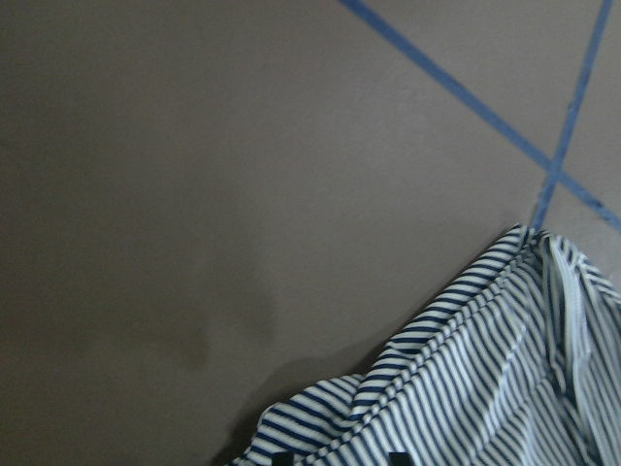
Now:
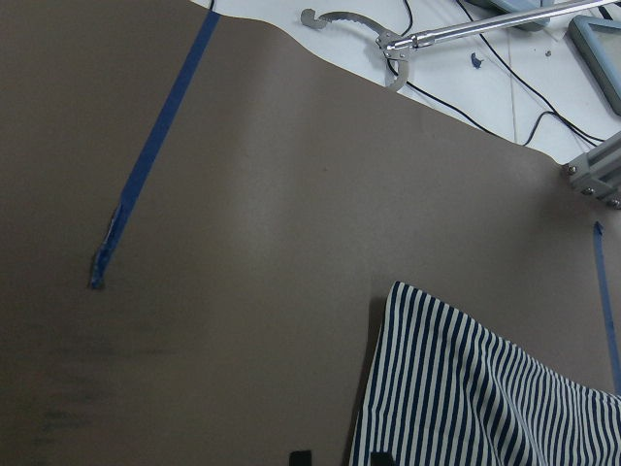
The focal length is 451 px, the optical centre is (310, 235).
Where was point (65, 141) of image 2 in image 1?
out of view
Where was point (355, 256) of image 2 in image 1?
out of view
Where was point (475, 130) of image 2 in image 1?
out of view
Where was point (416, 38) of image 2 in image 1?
out of view
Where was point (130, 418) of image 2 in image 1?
out of view
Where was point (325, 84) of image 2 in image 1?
out of view
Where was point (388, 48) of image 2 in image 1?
out of view
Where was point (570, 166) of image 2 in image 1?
out of view
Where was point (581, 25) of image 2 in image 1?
out of view
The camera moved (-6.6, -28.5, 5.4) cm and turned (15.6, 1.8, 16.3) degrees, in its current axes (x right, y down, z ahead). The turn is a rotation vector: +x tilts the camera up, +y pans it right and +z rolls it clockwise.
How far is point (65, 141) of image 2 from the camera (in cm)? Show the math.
In image 1: out of view, so can't triangulate
Depth ≈ 28.4 cm
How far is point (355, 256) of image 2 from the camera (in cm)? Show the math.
In image 1: out of view, so can't triangulate
Depth ≈ 32.6 cm
